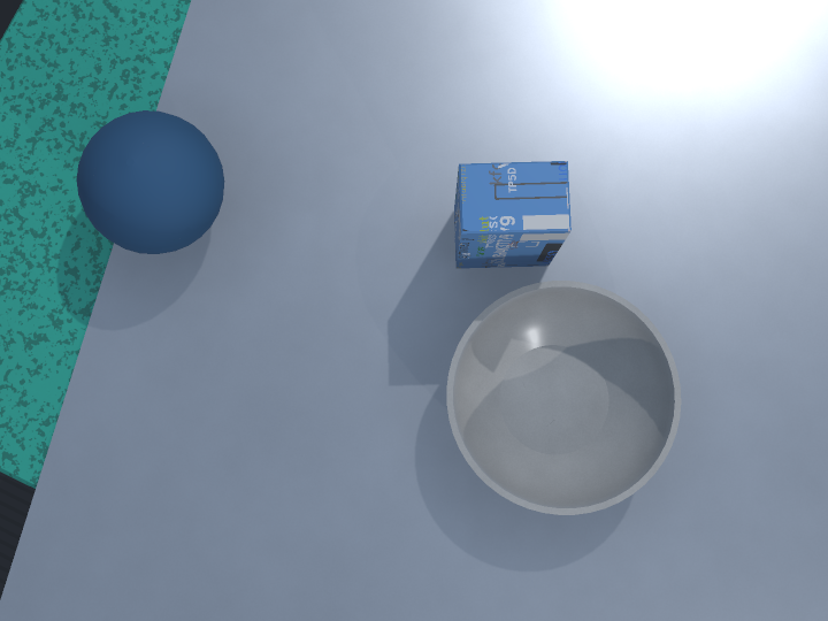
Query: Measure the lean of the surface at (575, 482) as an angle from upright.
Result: 46°
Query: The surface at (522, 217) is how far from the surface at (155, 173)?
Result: 156 millimetres
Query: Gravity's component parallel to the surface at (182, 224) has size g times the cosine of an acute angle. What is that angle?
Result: 25°
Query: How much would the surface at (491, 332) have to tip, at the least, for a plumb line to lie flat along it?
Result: 37°
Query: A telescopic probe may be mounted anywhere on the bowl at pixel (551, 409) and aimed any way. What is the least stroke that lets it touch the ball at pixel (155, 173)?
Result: 125 millimetres
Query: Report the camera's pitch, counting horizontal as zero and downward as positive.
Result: 82°
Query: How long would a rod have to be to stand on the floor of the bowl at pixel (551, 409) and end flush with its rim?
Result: 32 millimetres
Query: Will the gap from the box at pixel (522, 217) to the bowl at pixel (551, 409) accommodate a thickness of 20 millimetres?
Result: No
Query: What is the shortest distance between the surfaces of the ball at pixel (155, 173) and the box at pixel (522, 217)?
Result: 106 millimetres
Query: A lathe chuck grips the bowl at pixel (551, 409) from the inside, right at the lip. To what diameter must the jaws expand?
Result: 96 millimetres
